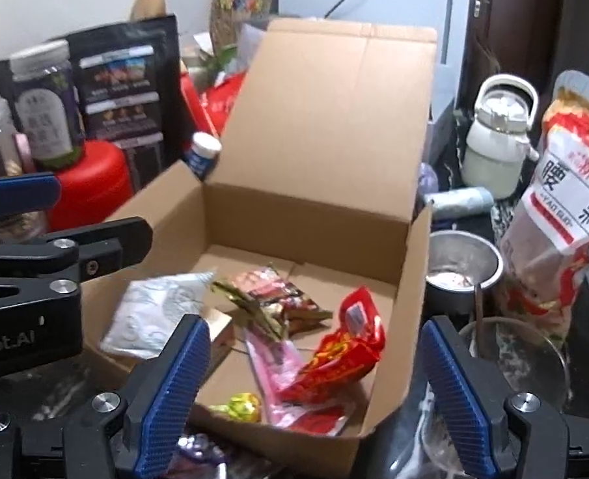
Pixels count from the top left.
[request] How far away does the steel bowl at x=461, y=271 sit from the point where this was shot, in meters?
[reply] 0.436 m
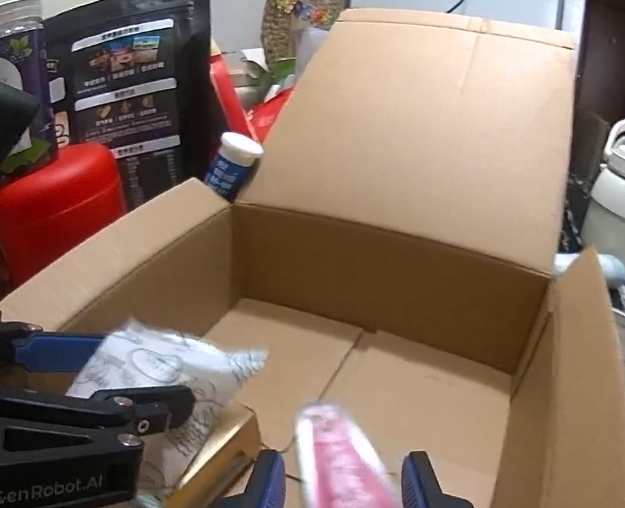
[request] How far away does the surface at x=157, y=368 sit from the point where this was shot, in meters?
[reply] 0.172 m
